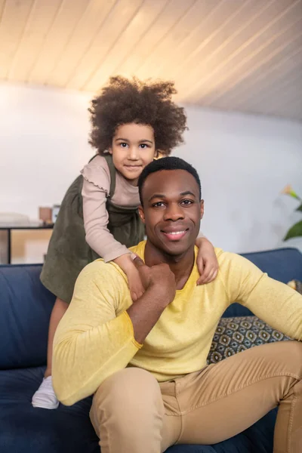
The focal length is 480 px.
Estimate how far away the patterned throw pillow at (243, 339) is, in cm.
191.0
